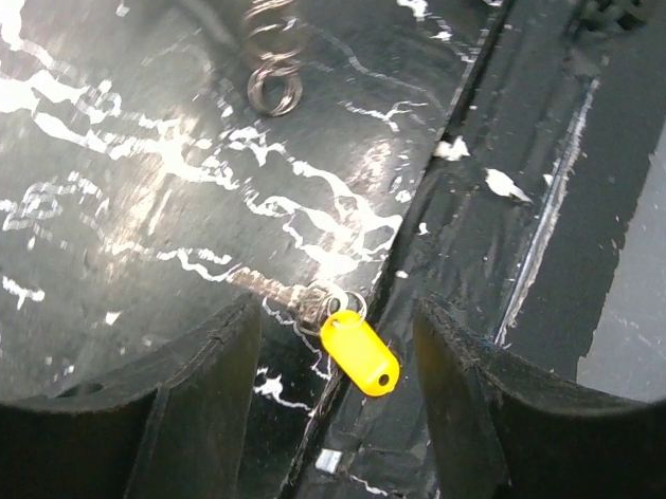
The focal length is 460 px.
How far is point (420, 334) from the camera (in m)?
0.14
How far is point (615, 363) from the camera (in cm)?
25.4
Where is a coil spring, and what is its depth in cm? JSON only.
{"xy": [276, 62], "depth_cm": 21.4}
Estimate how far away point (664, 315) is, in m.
0.27
